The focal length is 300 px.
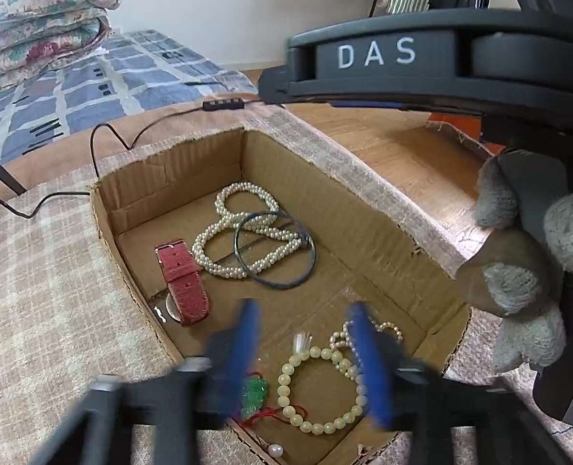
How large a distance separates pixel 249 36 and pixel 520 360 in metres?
1.829

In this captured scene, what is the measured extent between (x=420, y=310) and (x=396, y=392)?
0.174 metres

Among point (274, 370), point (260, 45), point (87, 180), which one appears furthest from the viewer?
point (260, 45)

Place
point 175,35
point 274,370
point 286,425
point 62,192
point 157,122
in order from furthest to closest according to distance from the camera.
point 175,35
point 157,122
point 62,192
point 274,370
point 286,425

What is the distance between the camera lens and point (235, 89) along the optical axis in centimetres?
56.2

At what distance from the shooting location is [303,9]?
147.5 centimetres

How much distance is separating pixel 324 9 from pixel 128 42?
1306mm

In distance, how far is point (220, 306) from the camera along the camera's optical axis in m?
0.216

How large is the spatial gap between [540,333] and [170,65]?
0.859m

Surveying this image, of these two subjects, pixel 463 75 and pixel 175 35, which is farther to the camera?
pixel 175 35

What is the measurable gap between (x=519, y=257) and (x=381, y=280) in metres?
0.176

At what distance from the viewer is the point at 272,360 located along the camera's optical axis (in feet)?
0.628

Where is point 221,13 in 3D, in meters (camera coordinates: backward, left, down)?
(-1.250, 0.363, -1.156)

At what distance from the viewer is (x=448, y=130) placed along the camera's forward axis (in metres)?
1.351

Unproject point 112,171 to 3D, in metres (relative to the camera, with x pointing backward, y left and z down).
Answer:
(-0.212, 0.143, -0.049)

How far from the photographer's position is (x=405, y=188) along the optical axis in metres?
0.989

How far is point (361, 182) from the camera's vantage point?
34.7cm

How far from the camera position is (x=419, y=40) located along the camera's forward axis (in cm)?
4.7

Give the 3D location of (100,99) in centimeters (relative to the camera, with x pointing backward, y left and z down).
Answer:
(-48.0, 38.2, -26.9)

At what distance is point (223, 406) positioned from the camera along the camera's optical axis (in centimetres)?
6.1

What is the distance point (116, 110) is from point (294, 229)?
418 millimetres

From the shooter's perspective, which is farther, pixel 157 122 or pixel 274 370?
pixel 157 122

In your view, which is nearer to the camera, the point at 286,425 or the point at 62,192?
the point at 286,425
